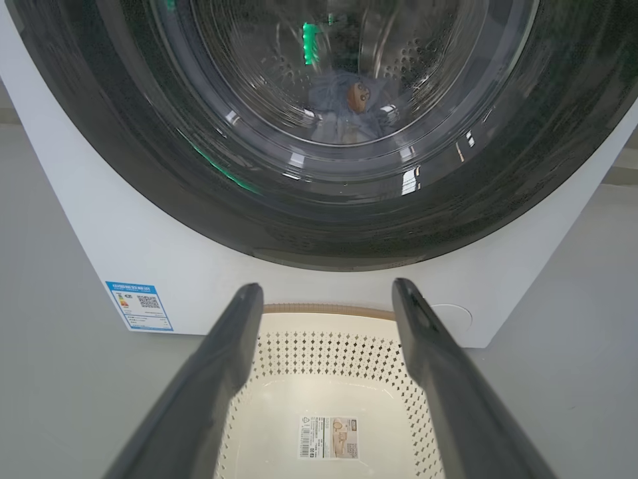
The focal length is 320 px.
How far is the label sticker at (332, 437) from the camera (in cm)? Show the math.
True size ≈ 7.6 cm
Endpoints: (299, 437), (357, 437)
Size in pixels = 357 - 299 = 58 px
Depth = focal length × true size / size in pixels = 320 × 7.6 / 58 = 41.9 cm
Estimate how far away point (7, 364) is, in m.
0.448
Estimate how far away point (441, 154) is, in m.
0.308
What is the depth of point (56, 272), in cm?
58.9
